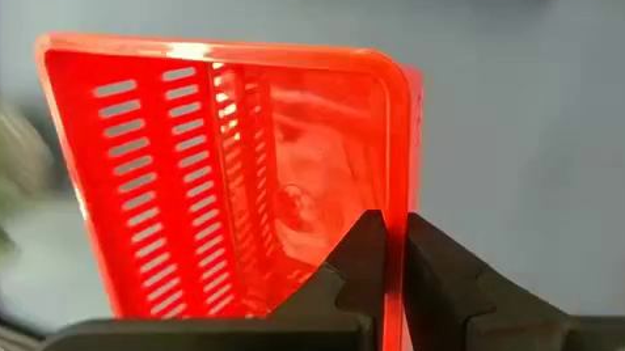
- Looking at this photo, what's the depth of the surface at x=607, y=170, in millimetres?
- 242 mm
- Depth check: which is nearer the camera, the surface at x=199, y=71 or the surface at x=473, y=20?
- the surface at x=199, y=71
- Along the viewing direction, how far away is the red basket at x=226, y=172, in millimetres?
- 179 mm
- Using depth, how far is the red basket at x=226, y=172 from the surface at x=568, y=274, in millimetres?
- 230 mm
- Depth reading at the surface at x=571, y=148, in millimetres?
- 245 mm
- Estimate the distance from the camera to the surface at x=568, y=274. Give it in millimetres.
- 265 mm
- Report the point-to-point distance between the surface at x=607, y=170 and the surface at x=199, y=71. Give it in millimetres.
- 239 mm
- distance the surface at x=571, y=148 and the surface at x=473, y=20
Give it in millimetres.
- 99 mm
